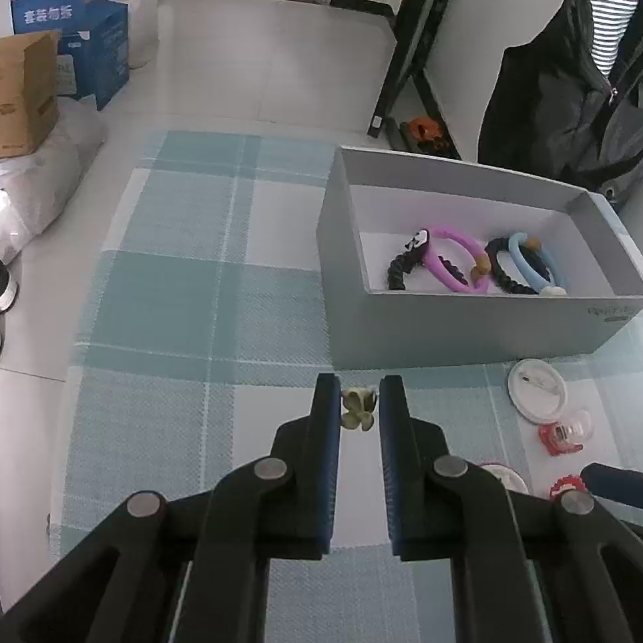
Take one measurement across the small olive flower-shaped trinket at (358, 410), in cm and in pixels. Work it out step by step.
Actual size: about 1.3 cm
Endpoints: (358, 430), (359, 387)
Size in the image = sqrt((359 - 358)^2 + (430 - 387)^2) = 43 px
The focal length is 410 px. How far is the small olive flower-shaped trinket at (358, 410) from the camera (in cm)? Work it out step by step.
Depth = focal length * actual size / size in the image = 410 * 1.3 / 43 = 12.4 cm
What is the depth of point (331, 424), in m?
0.093
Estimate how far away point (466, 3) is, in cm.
102.6
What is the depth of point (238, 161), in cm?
27.2
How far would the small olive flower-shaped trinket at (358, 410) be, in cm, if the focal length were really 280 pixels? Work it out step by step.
Depth = focal length * actual size / size in the image = 280 * 1.3 / 43 = 8.5 cm
